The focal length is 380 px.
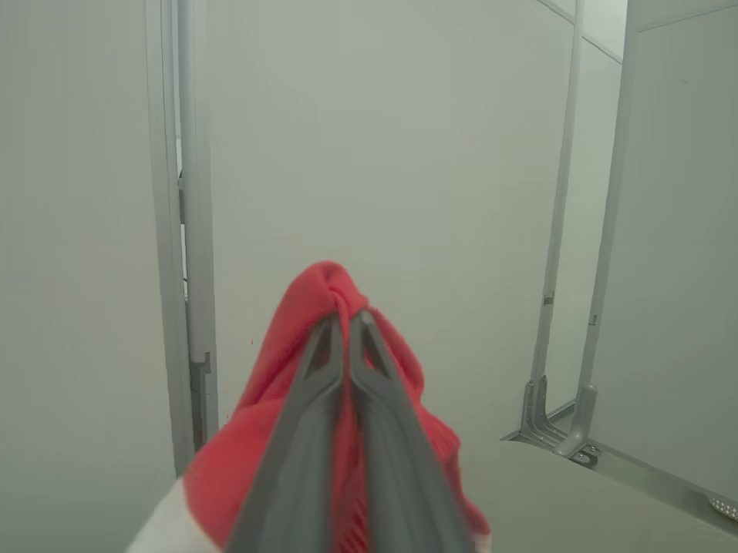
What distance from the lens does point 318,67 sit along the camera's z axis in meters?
0.589

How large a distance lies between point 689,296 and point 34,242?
1230mm

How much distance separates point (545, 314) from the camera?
3.592ft

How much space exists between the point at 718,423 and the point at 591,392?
0.272 metres

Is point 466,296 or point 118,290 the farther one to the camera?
point 466,296

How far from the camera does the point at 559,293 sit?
1.111m

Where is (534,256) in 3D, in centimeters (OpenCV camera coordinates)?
(44.4, -5.4, 103.8)

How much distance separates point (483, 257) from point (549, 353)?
0.420 meters

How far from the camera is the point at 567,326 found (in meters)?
1.153

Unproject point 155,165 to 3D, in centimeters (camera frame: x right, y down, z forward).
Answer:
(-27.4, -14.3, 46.8)

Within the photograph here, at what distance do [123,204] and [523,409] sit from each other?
1.095m

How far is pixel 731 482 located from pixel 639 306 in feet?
1.392

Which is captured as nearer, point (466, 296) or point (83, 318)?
point (83, 318)

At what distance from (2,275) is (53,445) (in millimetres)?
212

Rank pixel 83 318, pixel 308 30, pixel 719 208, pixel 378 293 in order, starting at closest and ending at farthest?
pixel 83 318
pixel 308 30
pixel 378 293
pixel 719 208

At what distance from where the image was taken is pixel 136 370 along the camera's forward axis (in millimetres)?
483

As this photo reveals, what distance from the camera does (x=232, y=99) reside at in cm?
51.9

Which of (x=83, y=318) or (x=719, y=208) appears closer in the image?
(x=83, y=318)

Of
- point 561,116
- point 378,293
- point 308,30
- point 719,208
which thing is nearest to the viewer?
point 308,30

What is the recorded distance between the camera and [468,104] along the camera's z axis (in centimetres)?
81.0

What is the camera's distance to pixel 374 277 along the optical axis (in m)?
0.725

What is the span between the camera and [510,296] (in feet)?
3.288

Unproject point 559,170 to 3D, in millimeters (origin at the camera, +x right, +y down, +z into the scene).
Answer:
(525, -292, 1054)
